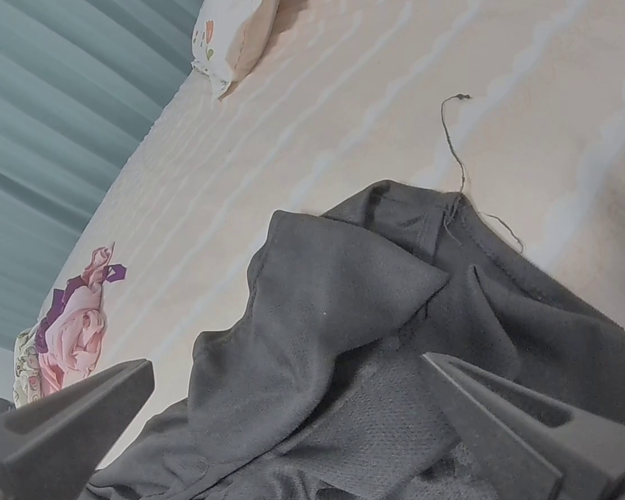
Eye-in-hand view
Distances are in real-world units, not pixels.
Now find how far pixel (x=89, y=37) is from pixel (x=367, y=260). 156.7 centimetres
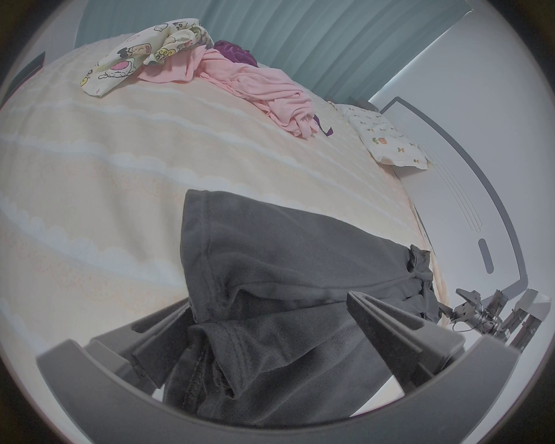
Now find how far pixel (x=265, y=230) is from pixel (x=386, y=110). 150.2 centimetres
